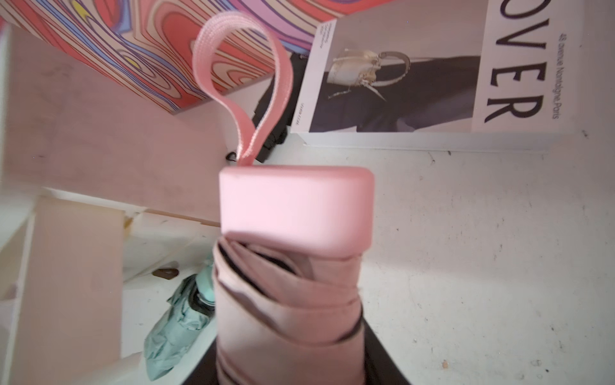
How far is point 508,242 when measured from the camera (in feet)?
0.647

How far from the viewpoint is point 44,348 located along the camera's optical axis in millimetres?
163

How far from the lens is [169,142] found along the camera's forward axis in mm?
322

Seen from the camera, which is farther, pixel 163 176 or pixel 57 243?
pixel 163 176

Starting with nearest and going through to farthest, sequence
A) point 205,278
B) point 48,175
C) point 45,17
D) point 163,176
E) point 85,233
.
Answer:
point 48,175, point 85,233, point 163,176, point 205,278, point 45,17

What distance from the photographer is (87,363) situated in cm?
18.0

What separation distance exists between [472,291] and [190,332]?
36.7 cm

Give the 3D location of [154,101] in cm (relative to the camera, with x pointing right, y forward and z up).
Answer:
(-41.0, 62.2, 24.4)

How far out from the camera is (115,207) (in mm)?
229

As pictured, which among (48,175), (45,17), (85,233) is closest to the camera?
(48,175)

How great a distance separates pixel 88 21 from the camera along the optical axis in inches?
16.30

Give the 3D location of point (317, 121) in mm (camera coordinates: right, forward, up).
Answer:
(27, 289, 88)

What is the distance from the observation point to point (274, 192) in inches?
2.43

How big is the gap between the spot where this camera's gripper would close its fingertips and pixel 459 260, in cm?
19.8

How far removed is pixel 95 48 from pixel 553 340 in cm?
82.1

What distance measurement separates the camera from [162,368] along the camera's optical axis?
331mm

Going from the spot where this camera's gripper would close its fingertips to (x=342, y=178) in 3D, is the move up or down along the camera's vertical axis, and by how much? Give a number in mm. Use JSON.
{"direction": "up", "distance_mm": 54}

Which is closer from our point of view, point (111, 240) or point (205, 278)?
point (111, 240)

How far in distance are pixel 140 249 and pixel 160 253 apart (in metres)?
0.033

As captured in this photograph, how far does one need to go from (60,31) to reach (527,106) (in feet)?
2.528

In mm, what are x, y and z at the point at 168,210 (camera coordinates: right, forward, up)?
(-163, 272, -21)

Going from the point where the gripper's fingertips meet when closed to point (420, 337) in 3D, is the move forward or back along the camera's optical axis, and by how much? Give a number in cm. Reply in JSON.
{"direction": "forward", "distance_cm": 11.7}

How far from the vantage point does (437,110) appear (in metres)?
0.219

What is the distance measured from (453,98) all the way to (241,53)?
0.387 m

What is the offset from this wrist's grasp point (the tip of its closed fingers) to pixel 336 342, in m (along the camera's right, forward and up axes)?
(0.010, -0.035, 0.012)

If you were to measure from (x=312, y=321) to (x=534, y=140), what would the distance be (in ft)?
0.840
